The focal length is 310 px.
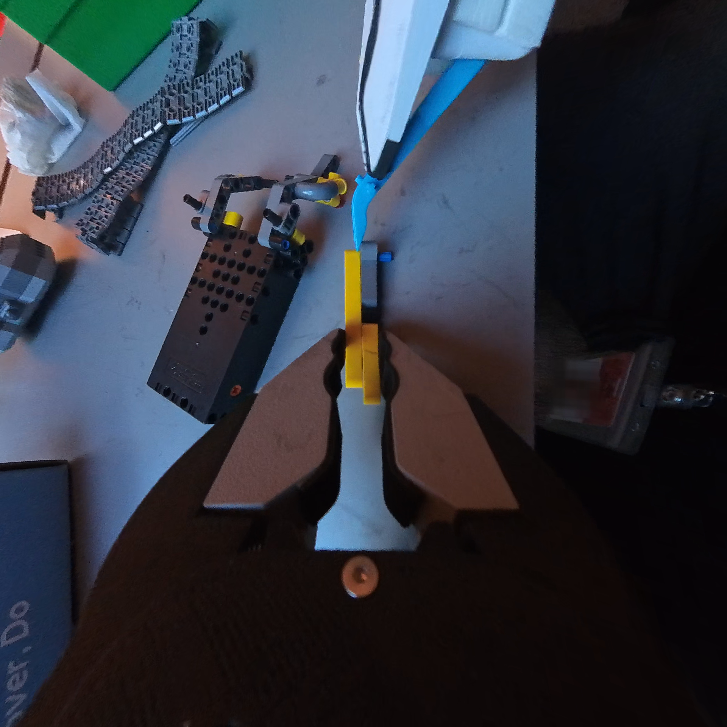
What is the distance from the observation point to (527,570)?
0.177 feet

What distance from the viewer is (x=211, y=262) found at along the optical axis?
17.7 centimetres

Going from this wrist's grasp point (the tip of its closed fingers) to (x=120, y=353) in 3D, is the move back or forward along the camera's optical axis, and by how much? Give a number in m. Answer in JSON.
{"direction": "forward", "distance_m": 0.085}

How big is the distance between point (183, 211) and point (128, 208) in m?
0.07

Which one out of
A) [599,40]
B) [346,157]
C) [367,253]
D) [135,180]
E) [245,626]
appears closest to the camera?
[245,626]

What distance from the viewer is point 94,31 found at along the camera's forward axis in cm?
26.7

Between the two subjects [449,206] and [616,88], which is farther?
[616,88]

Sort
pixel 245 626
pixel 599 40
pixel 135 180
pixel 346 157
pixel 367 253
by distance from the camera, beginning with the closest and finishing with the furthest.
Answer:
pixel 245 626, pixel 367 253, pixel 346 157, pixel 599 40, pixel 135 180

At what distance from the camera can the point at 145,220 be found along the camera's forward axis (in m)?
0.25

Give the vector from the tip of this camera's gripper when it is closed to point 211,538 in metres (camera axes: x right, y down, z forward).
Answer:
(-0.029, 0.049, -0.094)

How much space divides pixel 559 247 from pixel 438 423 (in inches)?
7.74

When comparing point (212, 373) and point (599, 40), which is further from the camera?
point (599, 40)

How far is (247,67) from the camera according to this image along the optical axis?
0.740 ft

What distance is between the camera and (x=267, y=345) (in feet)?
0.58

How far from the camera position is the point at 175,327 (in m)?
0.18

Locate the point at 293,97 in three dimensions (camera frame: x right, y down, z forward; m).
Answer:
(-0.048, -0.183, 0.209)

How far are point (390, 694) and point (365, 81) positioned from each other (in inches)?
7.01

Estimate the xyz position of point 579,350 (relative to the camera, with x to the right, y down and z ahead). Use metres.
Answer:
(0.138, -0.009, 0.194)

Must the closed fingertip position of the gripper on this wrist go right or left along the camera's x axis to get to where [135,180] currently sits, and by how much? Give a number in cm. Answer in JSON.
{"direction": "left", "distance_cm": 18.5}

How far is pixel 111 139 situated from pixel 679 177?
1.437 ft

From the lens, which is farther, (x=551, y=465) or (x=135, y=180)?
(x=135, y=180)

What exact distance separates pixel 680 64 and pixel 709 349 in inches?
7.02

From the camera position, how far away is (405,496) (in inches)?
2.78

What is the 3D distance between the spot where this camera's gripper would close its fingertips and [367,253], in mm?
40

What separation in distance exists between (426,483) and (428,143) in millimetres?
175

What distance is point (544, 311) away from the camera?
205mm

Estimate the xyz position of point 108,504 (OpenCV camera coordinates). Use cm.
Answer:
(-17.8, 9.9, 21.3)
